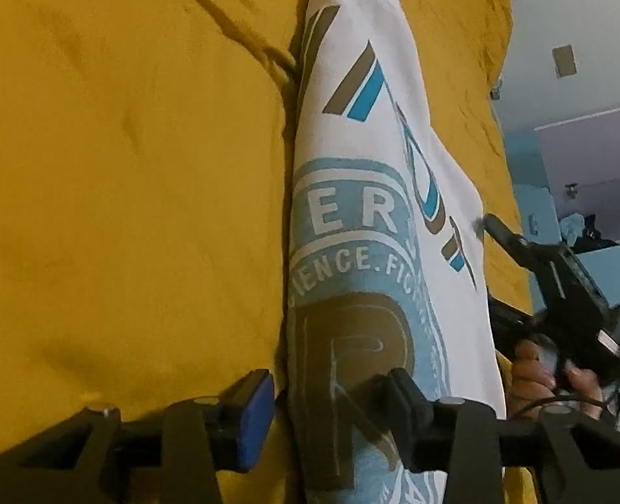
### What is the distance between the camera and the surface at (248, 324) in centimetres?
Maybe 16.9 centimeters.

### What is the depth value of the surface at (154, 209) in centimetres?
It's roughly 14.3 centimeters from the lens.

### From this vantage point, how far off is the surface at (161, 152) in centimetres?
It's 15.0 centimeters away.

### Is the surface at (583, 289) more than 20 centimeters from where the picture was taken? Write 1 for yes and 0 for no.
1

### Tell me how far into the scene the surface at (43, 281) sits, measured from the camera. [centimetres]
That's 10.5 centimeters.

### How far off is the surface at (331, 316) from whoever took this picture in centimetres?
Close to 17.4 centimeters.

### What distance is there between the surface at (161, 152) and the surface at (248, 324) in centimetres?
That's roughly 6.7 centimeters.

